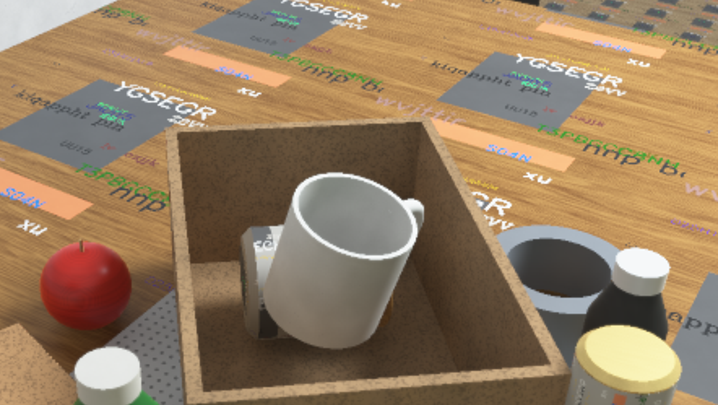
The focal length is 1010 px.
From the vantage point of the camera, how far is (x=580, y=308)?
699mm

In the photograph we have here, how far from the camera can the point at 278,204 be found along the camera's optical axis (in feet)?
2.567

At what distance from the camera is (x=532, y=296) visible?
0.708 m

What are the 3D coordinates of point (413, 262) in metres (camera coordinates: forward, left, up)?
(0.814, -0.044, -0.049)

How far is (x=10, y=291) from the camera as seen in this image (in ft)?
2.479

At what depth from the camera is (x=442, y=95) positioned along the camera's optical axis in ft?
3.607

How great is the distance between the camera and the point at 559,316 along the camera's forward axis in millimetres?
695

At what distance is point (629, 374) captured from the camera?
50.8 centimetres

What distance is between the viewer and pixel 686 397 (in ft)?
2.297

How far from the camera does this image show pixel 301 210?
0.631m

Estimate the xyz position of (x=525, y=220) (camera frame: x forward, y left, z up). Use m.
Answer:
(0.889, -0.145, -0.016)

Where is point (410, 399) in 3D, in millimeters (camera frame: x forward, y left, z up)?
(515, -26, -101)
